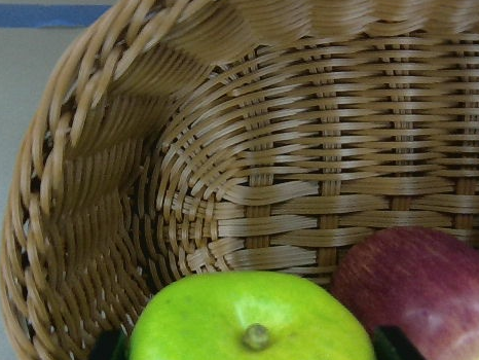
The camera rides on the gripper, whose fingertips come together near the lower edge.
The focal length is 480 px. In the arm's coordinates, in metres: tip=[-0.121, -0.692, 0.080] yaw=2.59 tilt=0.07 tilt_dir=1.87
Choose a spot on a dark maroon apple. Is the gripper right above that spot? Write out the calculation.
Dark maroon apple: at (416, 280)
Where the gripper would land: (229, 272)
Error right in the picture ≈ 0.066 m
Error up in the picture ≈ 0.013 m
Picture right, in the arm's axes = (cos(yaw), sin(yaw)) = (cos(2.59), sin(2.59)) = (-0.852, 0.524)
Picture up, in the arm's axes = (-sin(yaw), cos(yaw)) = (-0.524, -0.852)
Move = error right * picture right + error up * picture up = 0.066 * (-0.852, 0.524) + 0.013 * (-0.524, -0.852) = (-0.063, 0.024) m
Goal = tip + move = (-0.121, -0.692) + (-0.063, 0.024) = (-0.184, -0.668) m
Distance to move = sqrt((-0.063)^2 + 0.024^2) = 0.067 m
Lined up (within 0.02 m)? 0.067 >= 0.02, so no
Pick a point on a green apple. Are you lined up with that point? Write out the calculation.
Green apple: at (254, 345)
Where the gripper would land: (229, 272)
Error right in the picture ≈ 0.000 m
Error up in the picture ≈ 0.014 m, ignoring height (the point only appears below the landing spot because of the viewpoint)
Picture right, in the arm's axes = (cos(yaw), sin(yaw)) = (cos(2.59), sin(2.59)) = (-0.852, 0.524)
Picture up, in the arm's axes = (-sin(yaw), cos(yaw)) = (-0.524, -0.852)
Move = error right * picture right + error up * picture up = 0.000 * (-0.852, 0.524) + 0.014 * (-0.524, -0.852) = (-0.007, -0.012) m
Goal = tip + move = (-0.121, -0.692) + (-0.007, -0.012) = (-0.128, -0.704) m
Distance to move = sqrt((-0.007)^2 + (-0.012)^2) = 0.014 m
Lined up (within 0.02 m)? 0.014 < 0.02, so yes
